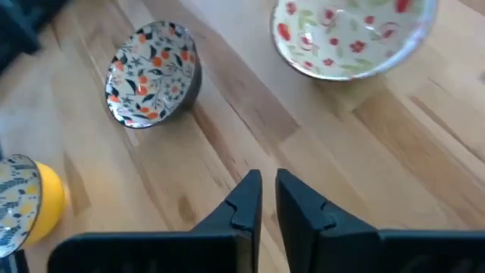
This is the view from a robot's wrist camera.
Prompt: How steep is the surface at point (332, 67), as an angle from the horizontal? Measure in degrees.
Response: 33

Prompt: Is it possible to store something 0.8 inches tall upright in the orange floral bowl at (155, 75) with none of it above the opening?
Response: Yes

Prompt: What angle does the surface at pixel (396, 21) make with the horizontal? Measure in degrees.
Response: 58

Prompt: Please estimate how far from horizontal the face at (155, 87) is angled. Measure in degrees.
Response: 27

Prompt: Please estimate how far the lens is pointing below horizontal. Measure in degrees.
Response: 65

